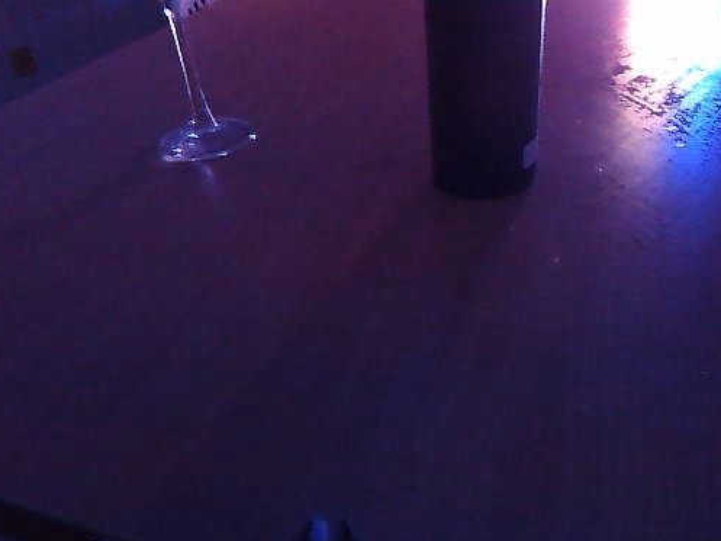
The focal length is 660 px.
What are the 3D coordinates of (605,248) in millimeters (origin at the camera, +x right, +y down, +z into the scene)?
(118, -10, 313)

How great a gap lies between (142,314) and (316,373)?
0.112m

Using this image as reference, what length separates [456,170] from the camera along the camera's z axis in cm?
37.3

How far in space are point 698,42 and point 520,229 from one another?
0.283 m

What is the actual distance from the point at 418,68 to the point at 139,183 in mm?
248

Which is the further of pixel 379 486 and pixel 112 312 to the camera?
pixel 112 312

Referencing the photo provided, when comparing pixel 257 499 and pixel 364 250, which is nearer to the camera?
pixel 257 499

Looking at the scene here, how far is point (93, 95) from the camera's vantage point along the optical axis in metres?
0.645

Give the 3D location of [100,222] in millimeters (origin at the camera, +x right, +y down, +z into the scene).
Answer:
(-167, -31, 432)

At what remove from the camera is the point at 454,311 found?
297 millimetres

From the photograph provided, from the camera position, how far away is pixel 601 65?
1.625ft

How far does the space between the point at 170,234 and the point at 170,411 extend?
152mm

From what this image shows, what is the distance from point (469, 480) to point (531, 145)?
0.213 m

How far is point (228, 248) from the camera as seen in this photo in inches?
14.86

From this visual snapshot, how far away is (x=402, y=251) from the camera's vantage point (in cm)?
34.3

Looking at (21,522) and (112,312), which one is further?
(112,312)

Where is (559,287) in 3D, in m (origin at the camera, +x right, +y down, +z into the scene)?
(0.090, 0.008, 0.296)

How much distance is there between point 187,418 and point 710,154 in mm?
310

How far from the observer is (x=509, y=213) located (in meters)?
0.354

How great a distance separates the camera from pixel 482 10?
1.047 feet

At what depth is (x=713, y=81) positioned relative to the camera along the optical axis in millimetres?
441
